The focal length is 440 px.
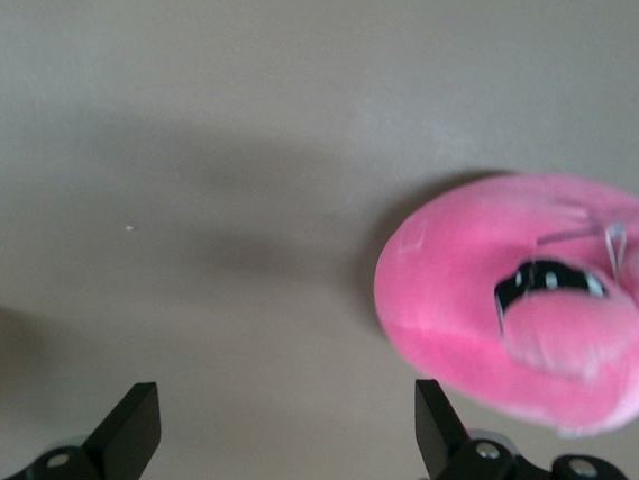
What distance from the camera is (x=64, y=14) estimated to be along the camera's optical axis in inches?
12.70

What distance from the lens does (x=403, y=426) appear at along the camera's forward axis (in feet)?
1.228

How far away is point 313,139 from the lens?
33.1 centimetres

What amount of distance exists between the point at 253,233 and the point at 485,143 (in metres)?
0.191

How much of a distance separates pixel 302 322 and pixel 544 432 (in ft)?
0.733

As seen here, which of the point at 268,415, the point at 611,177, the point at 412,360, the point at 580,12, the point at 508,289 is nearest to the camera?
the point at 508,289

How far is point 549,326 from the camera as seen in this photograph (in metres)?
0.184

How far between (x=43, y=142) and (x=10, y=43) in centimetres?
7.8

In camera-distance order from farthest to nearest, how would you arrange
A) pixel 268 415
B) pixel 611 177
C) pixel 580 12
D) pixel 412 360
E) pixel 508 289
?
pixel 268 415 > pixel 611 177 > pixel 580 12 > pixel 412 360 > pixel 508 289

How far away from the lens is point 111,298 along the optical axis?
0.366m

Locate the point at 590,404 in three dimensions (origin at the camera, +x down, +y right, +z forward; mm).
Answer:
(81, 134, 217)

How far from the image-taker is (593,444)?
1.205 feet

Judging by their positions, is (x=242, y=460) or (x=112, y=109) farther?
(x=242, y=460)

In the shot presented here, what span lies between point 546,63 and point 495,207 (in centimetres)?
14.4

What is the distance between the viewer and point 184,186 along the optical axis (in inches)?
13.53

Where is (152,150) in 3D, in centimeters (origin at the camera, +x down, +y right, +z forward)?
(-7.1, -13.2, 33.9)

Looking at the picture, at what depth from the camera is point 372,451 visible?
0.380 meters

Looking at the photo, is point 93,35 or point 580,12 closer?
point 580,12

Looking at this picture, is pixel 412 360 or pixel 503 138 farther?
pixel 503 138

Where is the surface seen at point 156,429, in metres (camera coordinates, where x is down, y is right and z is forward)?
(0.064, -0.055, 0.147)

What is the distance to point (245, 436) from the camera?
0.385m

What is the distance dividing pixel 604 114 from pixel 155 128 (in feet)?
1.109

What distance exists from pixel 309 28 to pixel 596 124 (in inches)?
8.78
